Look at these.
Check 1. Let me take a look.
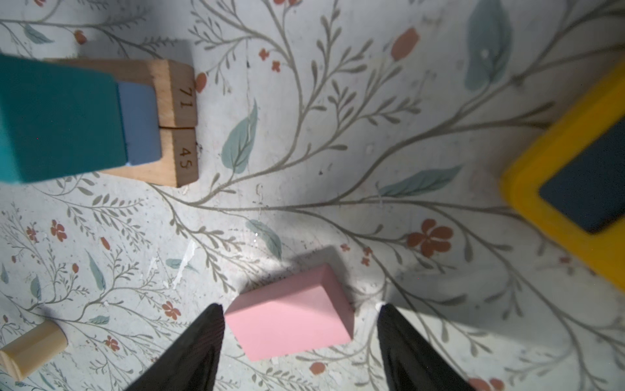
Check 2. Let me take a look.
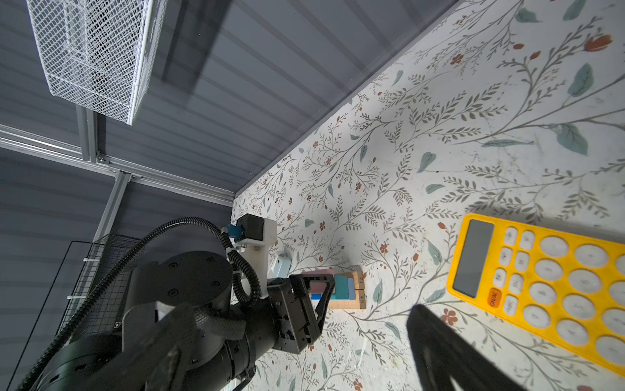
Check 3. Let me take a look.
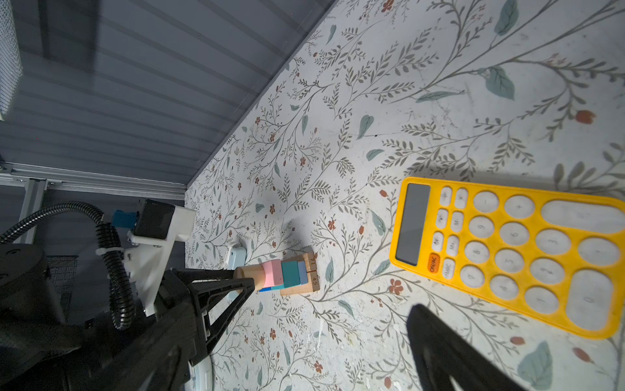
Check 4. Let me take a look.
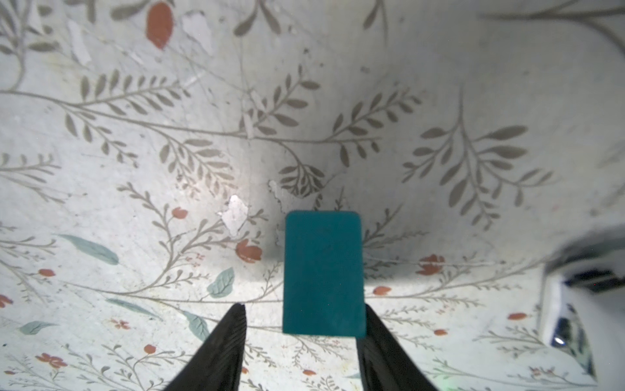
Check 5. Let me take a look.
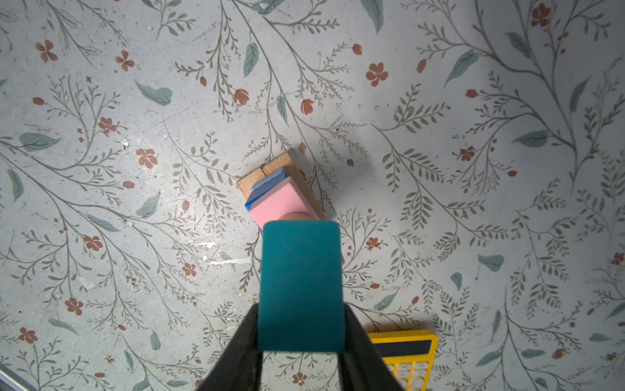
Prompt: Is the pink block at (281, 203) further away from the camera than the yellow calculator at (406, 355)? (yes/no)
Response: No.

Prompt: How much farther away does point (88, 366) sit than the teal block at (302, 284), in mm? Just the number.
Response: 163

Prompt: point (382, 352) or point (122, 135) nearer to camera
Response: point (122, 135)

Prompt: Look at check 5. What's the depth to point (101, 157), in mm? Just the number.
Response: 183

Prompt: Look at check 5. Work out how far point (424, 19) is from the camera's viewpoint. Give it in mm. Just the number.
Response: 168

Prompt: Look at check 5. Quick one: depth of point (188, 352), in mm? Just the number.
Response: 242

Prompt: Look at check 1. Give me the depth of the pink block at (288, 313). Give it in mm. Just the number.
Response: 102

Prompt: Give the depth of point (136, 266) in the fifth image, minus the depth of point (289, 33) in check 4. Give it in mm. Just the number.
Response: 150

